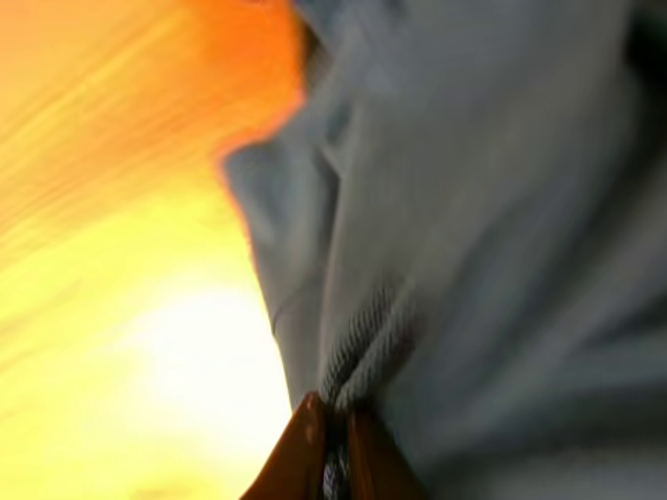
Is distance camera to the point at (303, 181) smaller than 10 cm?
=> no
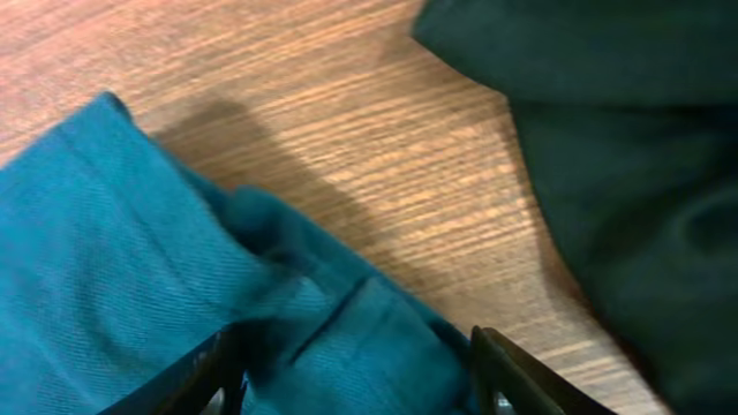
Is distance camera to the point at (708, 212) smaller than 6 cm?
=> no
